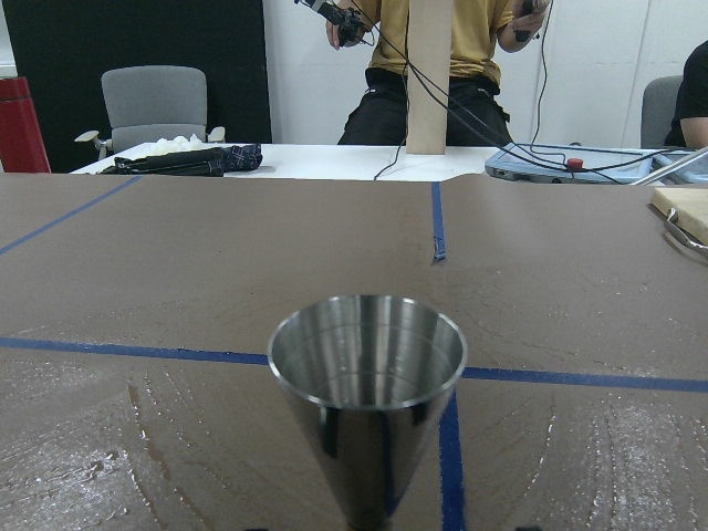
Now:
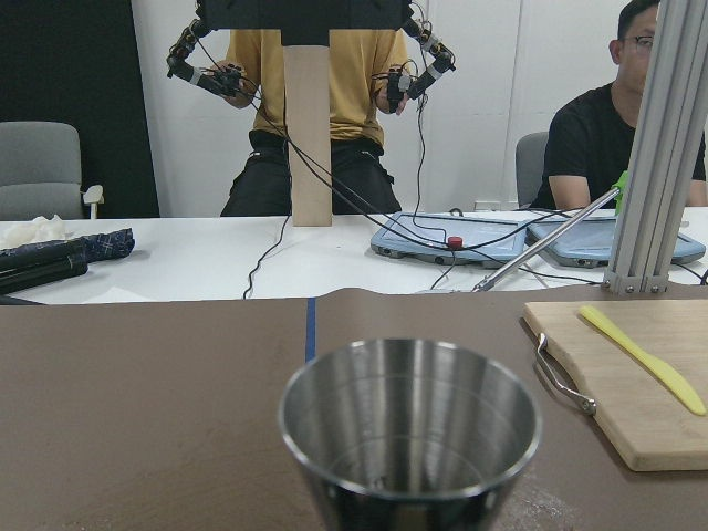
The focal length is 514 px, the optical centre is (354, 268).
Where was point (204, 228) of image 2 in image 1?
[323, 152]
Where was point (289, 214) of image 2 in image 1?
[402, 144]
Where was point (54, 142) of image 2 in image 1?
[185, 85]
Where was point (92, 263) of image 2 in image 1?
[226, 173]
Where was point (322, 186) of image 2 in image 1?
[439, 111]
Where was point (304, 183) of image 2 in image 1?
[421, 108]
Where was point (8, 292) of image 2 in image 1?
hidden
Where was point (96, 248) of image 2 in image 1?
[230, 158]
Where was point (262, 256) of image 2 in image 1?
[378, 173]
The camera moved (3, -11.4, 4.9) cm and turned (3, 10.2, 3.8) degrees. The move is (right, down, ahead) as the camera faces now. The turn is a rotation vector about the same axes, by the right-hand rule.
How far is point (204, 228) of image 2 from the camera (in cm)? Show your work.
Match in image 1: (323, 152)
Lens distortion: small
With the camera's turn undone = (323, 152) rotated by (-3, -10.2, -3.8) degrees = (223, 183)
Disparity in y = 183 − 228 = -45 px
Pixels from centre = 183 − 268 = -85 px
Depth = (focal length × move down − pixels from centre × move ahead) ÷ disparity = (514 × (-11.4) − (-85) × 4.9) ÷ (-45) = (-5859.6 − (-416.5)) ÷ (-45) = -5443.1 ÷ (-45) = 121.0 cm
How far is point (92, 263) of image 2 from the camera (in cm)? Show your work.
Match in image 1: (226, 173)
Lens distortion: small
With the camera's turn undone = (226, 173) rotated by (-3, -10.2, -3.8) degrees = (119, 208)
Disparity in y = 208 − 263 = -55 px
Pixels from centre = 208 − 268 = -60 px
Depth = (focal length × move down − pixels from centre × move ahead) ÷ disparity = (514 × (-11.4) − (-60) × 4.9) ÷ (-55) = (-5859.6 − (-294)) ÷ (-55) = -5565.6 ÷ (-55) = 101.2 cm
